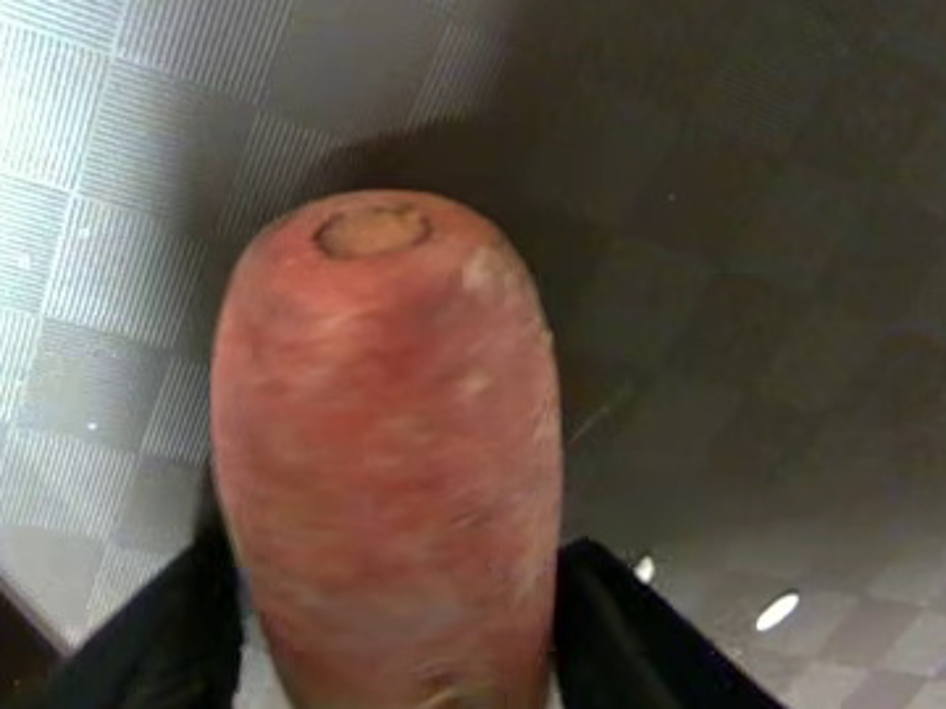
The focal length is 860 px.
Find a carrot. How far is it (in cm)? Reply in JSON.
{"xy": [387, 384], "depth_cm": 6.4}
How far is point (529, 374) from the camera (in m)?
0.07
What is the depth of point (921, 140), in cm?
8.4
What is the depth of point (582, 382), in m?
0.09
